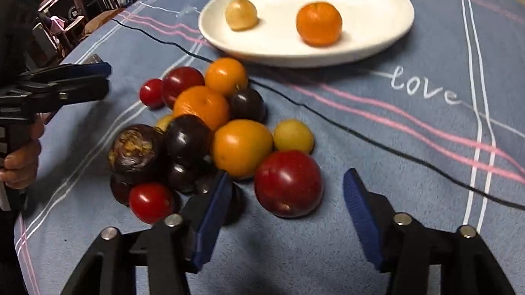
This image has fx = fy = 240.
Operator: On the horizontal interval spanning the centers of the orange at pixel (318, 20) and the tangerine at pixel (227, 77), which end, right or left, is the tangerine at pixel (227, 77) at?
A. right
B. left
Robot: B. left
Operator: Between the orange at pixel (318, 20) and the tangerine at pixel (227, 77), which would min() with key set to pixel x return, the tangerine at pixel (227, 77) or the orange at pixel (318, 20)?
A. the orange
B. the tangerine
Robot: B. the tangerine
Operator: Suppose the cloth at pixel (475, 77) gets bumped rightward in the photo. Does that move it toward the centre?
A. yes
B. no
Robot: B. no
